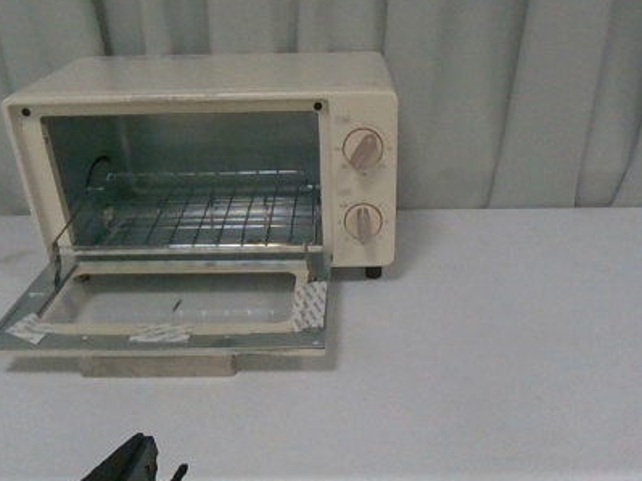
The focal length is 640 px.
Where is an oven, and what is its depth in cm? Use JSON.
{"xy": [200, 189], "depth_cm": 75.5}
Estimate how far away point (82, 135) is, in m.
0.662
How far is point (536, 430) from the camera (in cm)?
48.6
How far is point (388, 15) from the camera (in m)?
0.685
